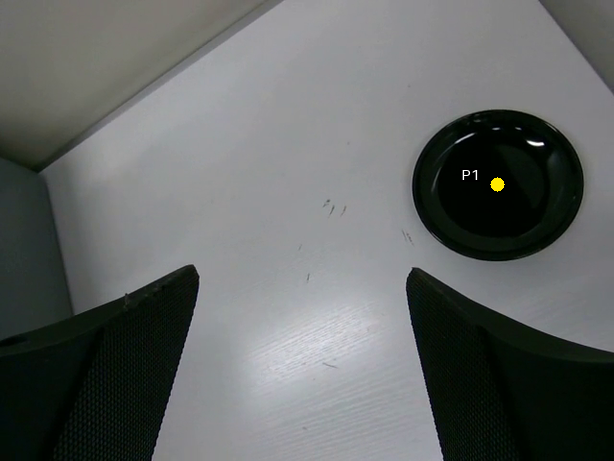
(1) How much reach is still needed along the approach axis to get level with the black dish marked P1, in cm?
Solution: 18.8 cm.
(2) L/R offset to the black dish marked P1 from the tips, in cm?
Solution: Right: 18.2 cm.
